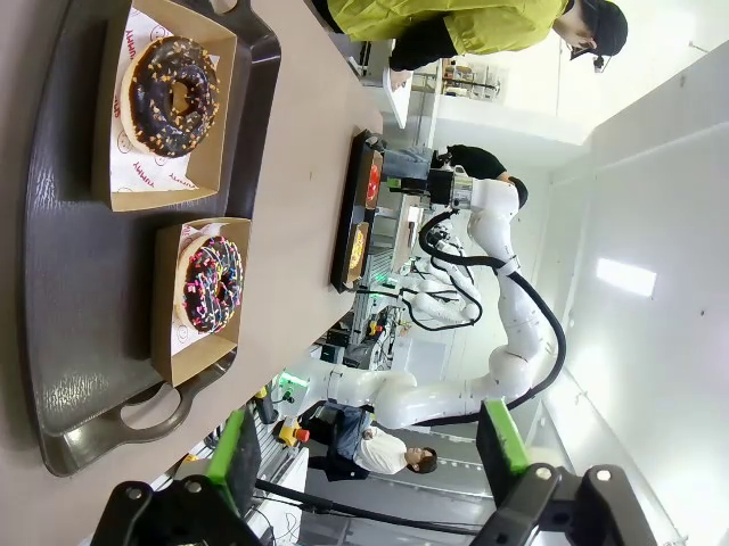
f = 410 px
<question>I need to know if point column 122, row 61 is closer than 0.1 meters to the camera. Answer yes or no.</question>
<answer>no</answer>
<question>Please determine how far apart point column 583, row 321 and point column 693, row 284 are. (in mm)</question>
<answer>about 1687 millimeters</answer>
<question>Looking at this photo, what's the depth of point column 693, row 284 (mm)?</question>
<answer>about 1816 millimeters</answer>
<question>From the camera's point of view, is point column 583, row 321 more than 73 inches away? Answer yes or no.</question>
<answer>yes</answer>
